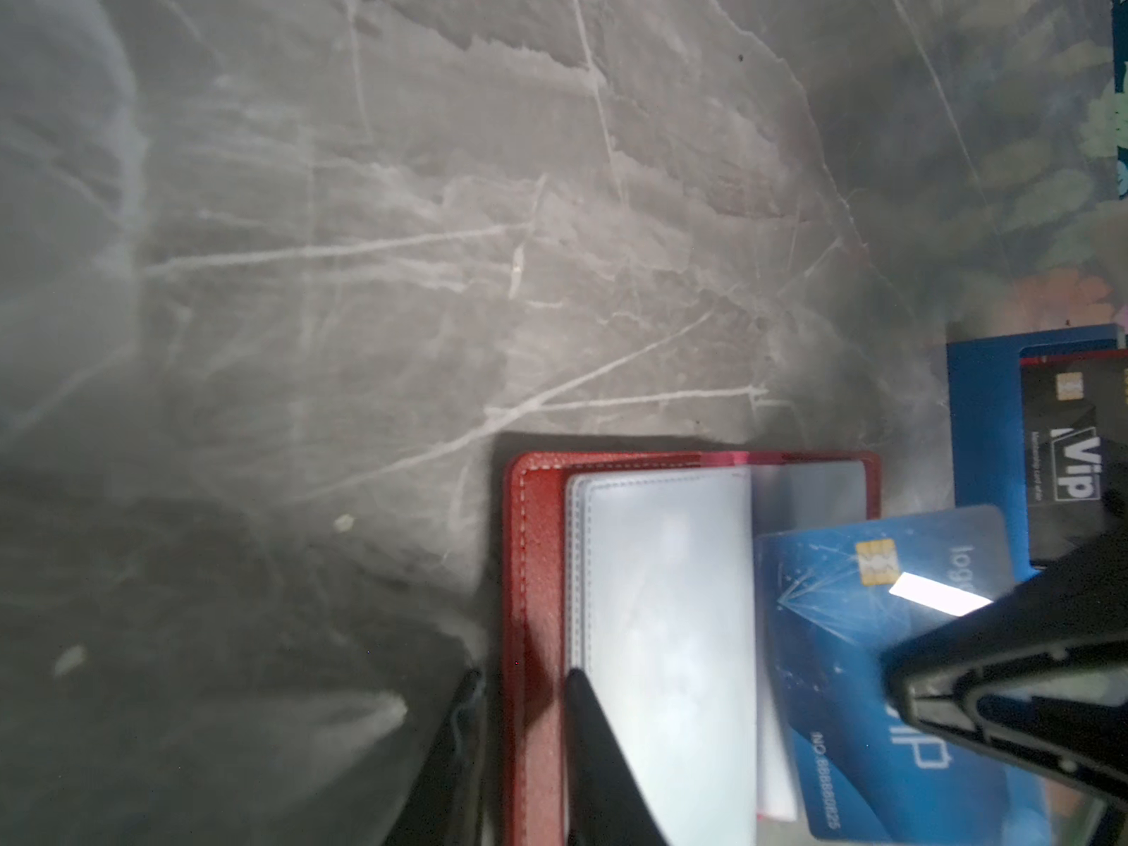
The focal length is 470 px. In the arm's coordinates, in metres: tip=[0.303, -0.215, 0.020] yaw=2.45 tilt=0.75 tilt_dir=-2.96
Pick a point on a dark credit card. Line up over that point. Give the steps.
Dark credit card: pixel (1079, 454)
Spot straight below the gripper: (531, 684)
Error right in the image ~ 0.256 m
Error up in the image ~ 0.046 m
Image right, in the arm's axes = (cos(yaw), sin(yaw)) = (cos(2.45), sin(2.45)) = (-0.770, 0.638)
Image up, in the arm's axes = (-sin(yaw), cos(yaw)) = (-0.638, -0.770)
Move = error right * image right + error up * image up = 0.256 * (-0.770, 0.638) + 0.046 * (-0.638, -0.770) = (-0.226, 0.128) m
Goal = tip + move = (0.303, -0.215) + (-0.226, 0.128) = (0.077, -0.087) m
Distance to move = sqrt((-0.226)**2 + 0.128**2) = 0.260 m
Lined up before the move (within 0.02 m)? 0.260 >= 0.02, so no
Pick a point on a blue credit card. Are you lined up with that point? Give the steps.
Blue credit card: pixel (853, 659)
Spot straight below the gripper: (531, 684)
Error right in the image ~ 0.083 m
Error up in the image ~ -0.005 m (measured in the arm's xy plane; from this camera angle, the point appears above the landing spot)
Image right, in the arm's axes = (cos(yaw), sin(yaw)) = (cos(2.45), sin(2.45)) = (-0.770, 0.638)
Image up, in the arm's axes = (-sin(yaw), cos(yaw)) = (-0.638, -0.770)
Move = error right * image right + error up * image up = 0.083 * (-0.770, 0.638) + (-0.005) * (-0.638, -0.770) = (-0.061, 0.057) m
Goal = tip + move = (0.303, -0.215) + (-0.061, 0.057) = (0.242, -0.158) m
Distance to move = sqrt((-0.061)**2 + 0.057**2) = 0.083 m
Lined up (within 0.02 m)? 0.083 >= 0.02, so no
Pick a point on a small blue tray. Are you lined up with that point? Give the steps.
Small blue tray: pixel (982, 440)
Spot straight below the gripper: (531, 684)
Error right in the image ~ 0.237 m
Error up in the image ~ 0.052 m
Image right, in the arm's axes = (cos(yaw), sin(yaw)) = (cos(2.45), sin(2.45)) = (-0.770, 0.638)
Image up, in the arm's axes = (-sin(yaw), cos(yaw)) = (-0.638, -0.770)
Move = error right * image right + error up * image up = 0.237 * (-0.770, 0.638) + 0.052 * (-0.638, -0.770) = (-0.216, 0.111) m
Goal = tip + move = (0.303, -0.215) + (-0.216, 0.111) = (0.087, -0.104) m
Distance to move = sqrt((-0.216)**2 + 0.111**2) = 0.243 m
Lined up (within 0.02 m)? 0.243 >= 0.02, so no
